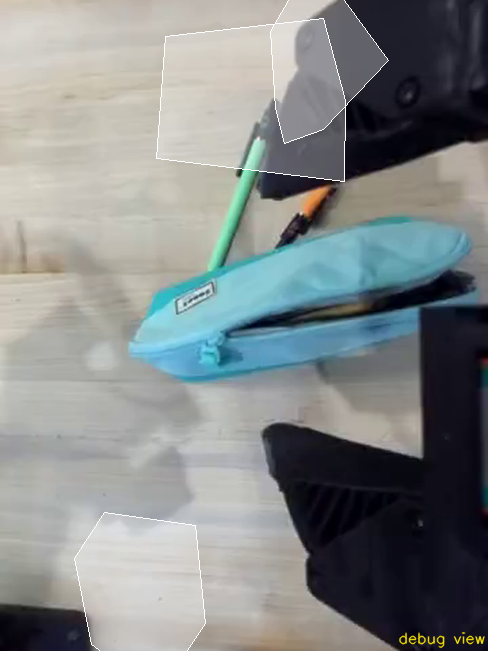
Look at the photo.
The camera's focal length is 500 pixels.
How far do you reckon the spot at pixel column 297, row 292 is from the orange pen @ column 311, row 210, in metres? 0.103 m
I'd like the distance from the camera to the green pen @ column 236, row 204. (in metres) 0.382 m
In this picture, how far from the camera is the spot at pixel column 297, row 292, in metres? 0.300 m
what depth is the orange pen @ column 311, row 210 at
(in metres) 0.376 m
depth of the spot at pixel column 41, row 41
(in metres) 0.406 m
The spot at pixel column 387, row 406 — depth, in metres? 0.383 m
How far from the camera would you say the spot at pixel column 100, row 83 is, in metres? 0.401 m
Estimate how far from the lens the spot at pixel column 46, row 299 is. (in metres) 0.417 m
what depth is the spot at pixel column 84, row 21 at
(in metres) 0.400 m
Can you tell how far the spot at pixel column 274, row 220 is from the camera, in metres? 0.387 m
